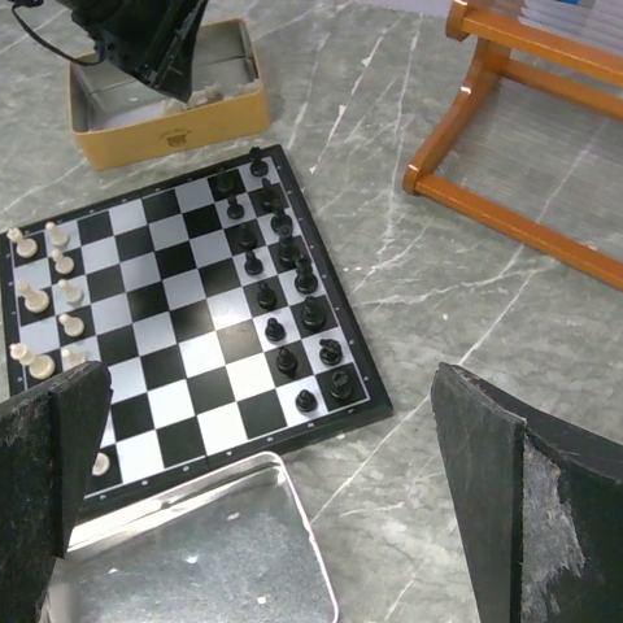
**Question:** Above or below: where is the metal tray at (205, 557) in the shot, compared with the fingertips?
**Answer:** The metal tray at (205, 557) appears below the fingertips in the shot.

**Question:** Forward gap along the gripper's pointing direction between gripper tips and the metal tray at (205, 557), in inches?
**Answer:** 1.5 in from the fingertips.

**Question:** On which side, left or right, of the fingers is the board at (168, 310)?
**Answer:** Left!

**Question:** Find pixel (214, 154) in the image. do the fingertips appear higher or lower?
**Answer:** In the image, the fingertips appear lower than pixel (214, 154).

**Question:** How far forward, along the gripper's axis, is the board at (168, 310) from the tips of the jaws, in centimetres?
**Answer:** 22.1 cm or so.

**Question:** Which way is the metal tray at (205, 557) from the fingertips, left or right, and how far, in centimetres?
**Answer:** Probably 5.4 cm left.

